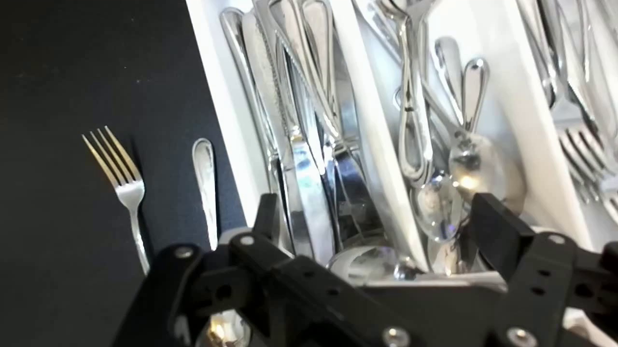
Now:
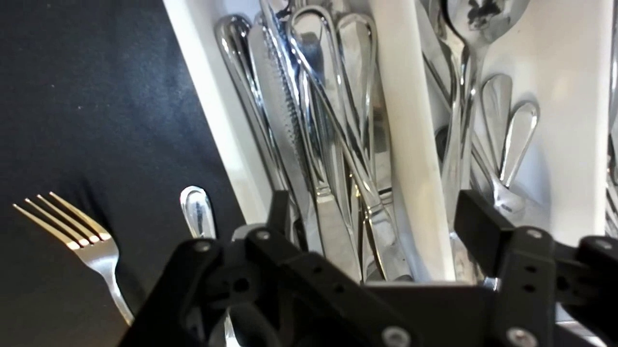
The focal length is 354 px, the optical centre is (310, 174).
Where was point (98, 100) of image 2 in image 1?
[149, 75]
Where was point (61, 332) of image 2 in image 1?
[92, 262]
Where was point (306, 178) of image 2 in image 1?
[282, 123]
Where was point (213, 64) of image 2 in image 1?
[209, 23]
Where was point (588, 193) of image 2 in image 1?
[541, 123]
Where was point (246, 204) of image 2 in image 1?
[222, 119]
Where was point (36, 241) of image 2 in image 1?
[92, 179]
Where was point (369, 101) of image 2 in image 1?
[330, 60]
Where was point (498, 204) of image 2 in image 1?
[463, 151]
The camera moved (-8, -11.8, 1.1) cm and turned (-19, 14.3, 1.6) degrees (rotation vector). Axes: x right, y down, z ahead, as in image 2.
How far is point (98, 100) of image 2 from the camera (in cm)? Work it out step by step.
Match in image 1: (149, 75)
Lens distortion: small
Corrected for the turn = (149, 75) rotated by (19, -14.3, -1.6) degrees = (-28, -99)
Parallax in y = -99 - 100 = -199 px
Pixels from centre = -99 - 174 = -273 px
Depth = (focal length * move down - pixels from centre * move ahead) / parallax = (354 * (-11.8) - (-273) * 1.1) / (-199) = (-4177.2 - (-300.3)) / (-199) = -3876.9 / (-199) = 19.5 cm
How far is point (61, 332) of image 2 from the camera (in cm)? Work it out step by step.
Match in image 1: (92, 262)
Lens distortion: small
Corrected for the turn = (92, 262) rotated by (19, -14.3, -1.6) degrees = (-43, 157)
Parallax in y = 157 - 332 = -175 px
Pixels from centre = 157 - 174 = -17 px
Depth = (focal length * move down - pixels from centre * move ahead) / parallax = (354 * (-11.8) - (-17) * 1.1) / (-175) = (-4177.2 - (-18.7)) / (-175) = -4158.5 / (-175) = 23.8 cm
